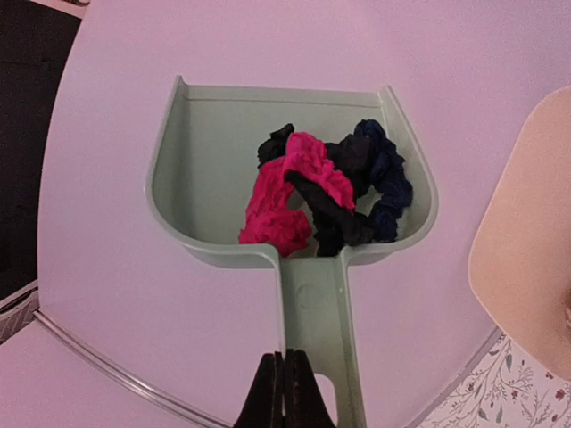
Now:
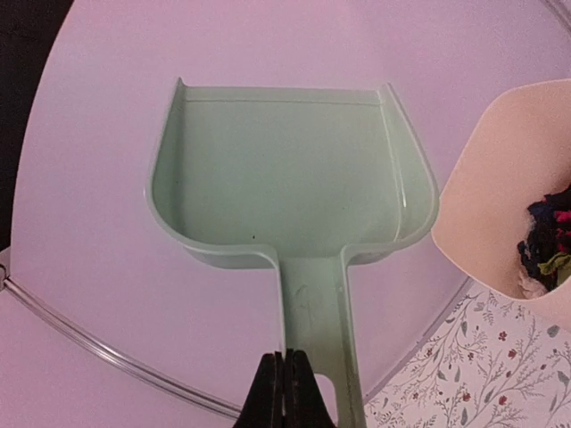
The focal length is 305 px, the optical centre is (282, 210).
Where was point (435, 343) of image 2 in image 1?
[477, 377]
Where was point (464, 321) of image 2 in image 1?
[509, 354]
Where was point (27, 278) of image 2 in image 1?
[56, 311]
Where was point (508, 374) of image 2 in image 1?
[555, 417]
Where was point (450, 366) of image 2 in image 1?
[492, 405]
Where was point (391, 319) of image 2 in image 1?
[430, 353]
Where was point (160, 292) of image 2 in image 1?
[184, 329]
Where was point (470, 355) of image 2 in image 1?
[514, 393]
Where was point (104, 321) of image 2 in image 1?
[132, 354]
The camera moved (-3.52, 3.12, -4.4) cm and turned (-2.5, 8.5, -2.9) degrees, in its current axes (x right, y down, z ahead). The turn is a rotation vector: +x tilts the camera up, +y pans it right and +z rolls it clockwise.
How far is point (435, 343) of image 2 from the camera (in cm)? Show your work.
Same point in image 1: (477, 377)
Lens distortion: too large to triangulate
Depth by eye ≈ 51.6 cm
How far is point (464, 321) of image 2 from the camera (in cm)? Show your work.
Same point in image 1: (509, 354)
Lens distortion: too large to triangulate
Depth by eye ≈ 47.6 cm
